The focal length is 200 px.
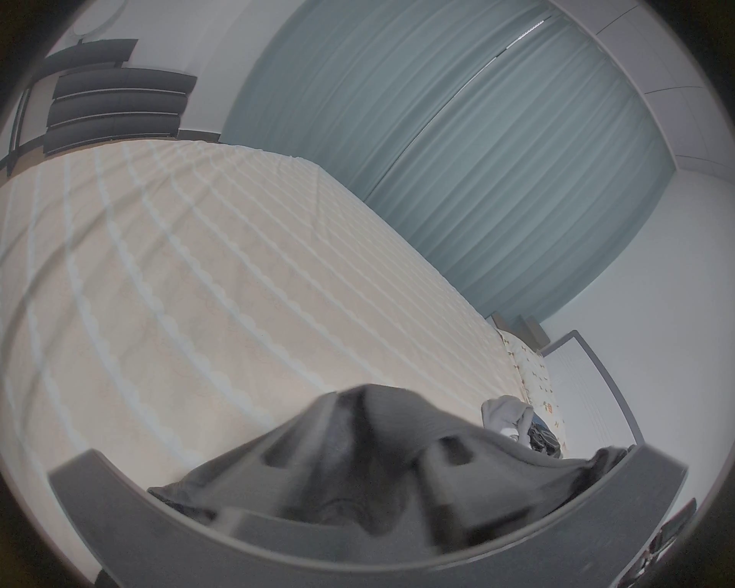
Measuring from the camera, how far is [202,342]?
17.6 cm

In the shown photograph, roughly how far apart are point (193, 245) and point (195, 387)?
0.205 metres

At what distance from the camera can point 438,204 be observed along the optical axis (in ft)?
3.981

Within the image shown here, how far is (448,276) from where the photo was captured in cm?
141.1

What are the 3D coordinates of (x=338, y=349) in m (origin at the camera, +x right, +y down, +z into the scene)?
(-0.042, 0.087, 0.299)

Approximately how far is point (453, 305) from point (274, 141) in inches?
70.16

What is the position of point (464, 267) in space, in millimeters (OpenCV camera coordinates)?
(717, -189, 1348)

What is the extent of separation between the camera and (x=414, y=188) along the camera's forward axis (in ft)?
3.972

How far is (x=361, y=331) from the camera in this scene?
360 mm

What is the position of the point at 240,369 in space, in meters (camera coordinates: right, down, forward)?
(-0.138, 0.084, 0.188)

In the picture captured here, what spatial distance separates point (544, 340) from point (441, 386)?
55.45 inches

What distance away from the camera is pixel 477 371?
568 millimetres

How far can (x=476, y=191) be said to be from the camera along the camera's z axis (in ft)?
3.623

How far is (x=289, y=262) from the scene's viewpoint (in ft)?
1.160

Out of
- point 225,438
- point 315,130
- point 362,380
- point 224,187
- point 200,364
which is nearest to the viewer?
point 225,438

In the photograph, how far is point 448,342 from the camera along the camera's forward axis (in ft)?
1.873

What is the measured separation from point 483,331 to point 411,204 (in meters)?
0.919

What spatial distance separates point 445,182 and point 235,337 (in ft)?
4.544

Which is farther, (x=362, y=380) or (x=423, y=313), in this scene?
(x=423, y=313)

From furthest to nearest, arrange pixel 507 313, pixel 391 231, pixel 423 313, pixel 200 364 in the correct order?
pixel 507 313 > pixel 391 231 > pixel 423 313 > pixel 200 364

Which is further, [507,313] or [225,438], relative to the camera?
[507,313]

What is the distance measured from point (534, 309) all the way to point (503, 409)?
1.376m

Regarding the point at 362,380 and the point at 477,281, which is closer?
the point at 362,380
